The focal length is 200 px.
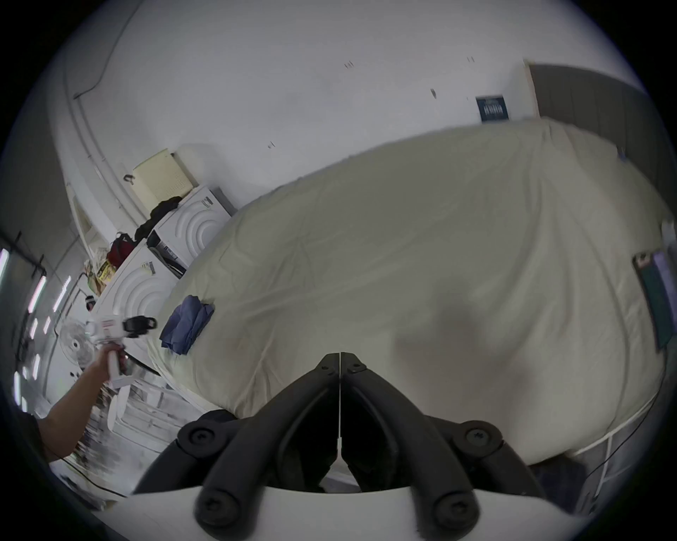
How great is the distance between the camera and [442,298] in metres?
0.234

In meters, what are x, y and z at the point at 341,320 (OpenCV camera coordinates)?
(0.005, 0.072, 0.284)

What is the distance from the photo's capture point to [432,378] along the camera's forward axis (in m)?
0.179

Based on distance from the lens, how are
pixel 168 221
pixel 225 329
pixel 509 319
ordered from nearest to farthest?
1. pixel 509 319
2. pixel 225 329
3. pixel 168 221

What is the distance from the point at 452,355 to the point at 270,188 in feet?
4.760

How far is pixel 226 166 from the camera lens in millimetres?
1211

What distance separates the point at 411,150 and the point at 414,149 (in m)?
0.013

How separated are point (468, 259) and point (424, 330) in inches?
4.97

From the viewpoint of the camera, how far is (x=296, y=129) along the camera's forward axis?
3.170 ft

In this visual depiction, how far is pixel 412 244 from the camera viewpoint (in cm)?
31.8

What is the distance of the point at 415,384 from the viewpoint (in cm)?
18.2

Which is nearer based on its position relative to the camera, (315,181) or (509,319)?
(509,319)

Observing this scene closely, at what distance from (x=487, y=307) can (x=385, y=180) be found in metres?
0.457

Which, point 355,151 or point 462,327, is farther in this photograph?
point 355,151

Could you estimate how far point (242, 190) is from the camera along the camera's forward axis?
4.461 feet

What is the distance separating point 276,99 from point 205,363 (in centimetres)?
127.6

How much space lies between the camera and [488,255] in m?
0.236

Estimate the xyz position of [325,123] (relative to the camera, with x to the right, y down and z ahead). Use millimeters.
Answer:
(-74, -817, 918)

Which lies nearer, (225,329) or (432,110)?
(225,329)

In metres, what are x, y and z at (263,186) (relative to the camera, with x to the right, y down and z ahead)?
(-0.540, -0.611, 1.306)

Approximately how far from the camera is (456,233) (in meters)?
0.289

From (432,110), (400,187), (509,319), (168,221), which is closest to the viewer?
(509,319)

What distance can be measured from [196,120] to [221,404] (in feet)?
5.493
